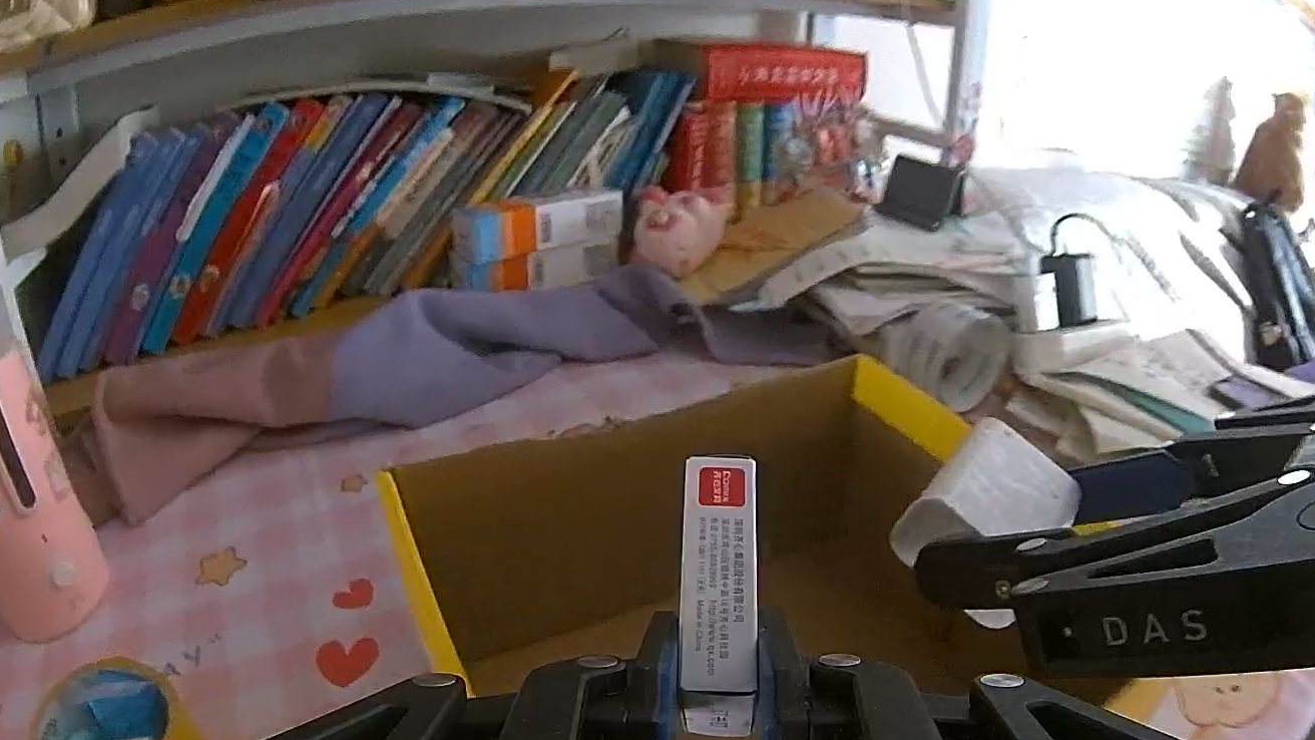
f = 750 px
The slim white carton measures 1.4 centimetres across.
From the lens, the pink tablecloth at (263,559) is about 38.5 centimetres away.
